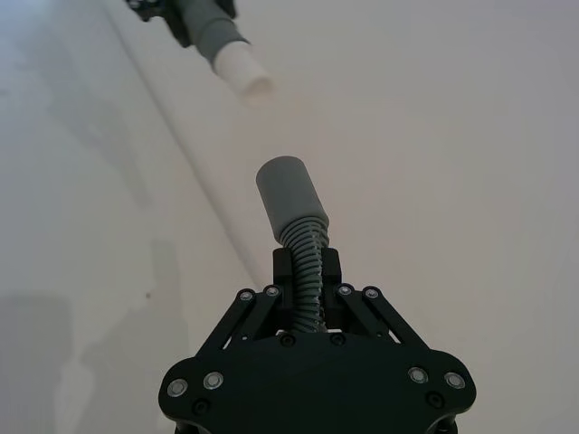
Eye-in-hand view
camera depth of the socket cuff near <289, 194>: 17.5 cm.
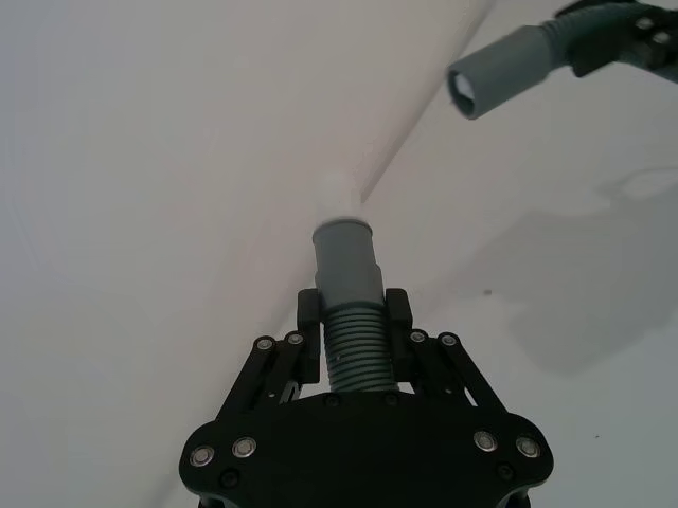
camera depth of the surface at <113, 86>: 29.4 cm.
